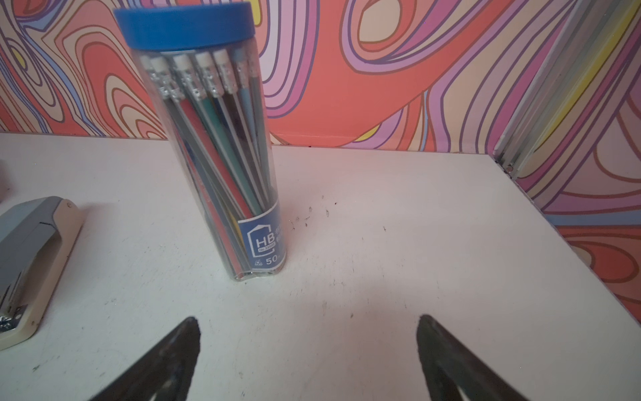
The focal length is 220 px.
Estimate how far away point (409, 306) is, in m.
0.213
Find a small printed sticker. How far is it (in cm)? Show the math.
Pixel: (261, 231)
Endpoints: (244, 244), (282, 233)
Size in the image = √((282 - 244)² + (244 - 233)²) = 40 px
True size ≈ 3.5 cm
Distance = focal length × true size / size in the image = 220 × 3.5 / 40 = 19.2 cm
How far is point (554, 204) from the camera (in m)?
0.354
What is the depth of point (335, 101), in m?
0.402
